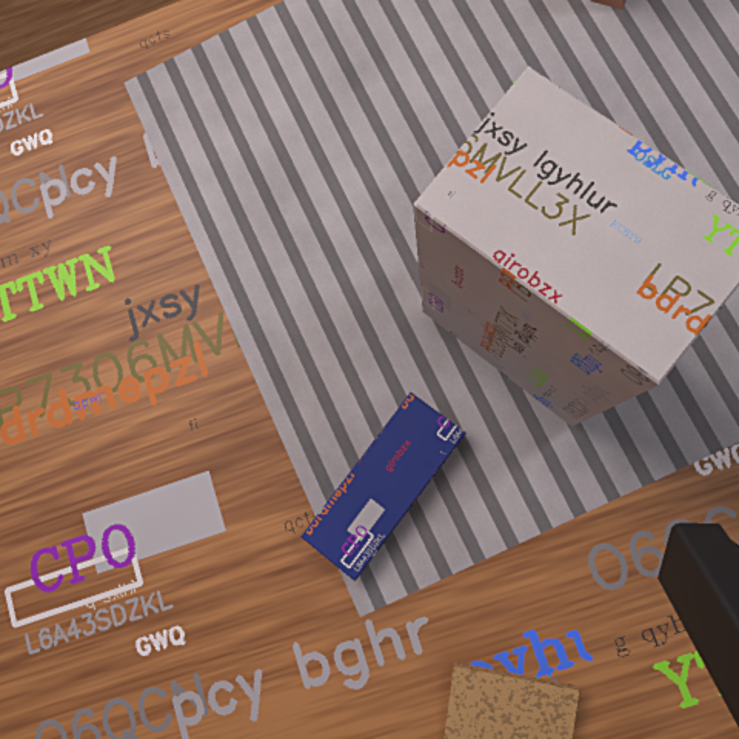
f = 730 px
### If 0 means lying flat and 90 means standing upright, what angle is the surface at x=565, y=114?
0 deg

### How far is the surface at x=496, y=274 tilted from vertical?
1 deg

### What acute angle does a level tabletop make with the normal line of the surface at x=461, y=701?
79 deg

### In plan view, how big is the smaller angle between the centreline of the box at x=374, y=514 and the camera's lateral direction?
53 deg

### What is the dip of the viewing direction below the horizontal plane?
79 deg

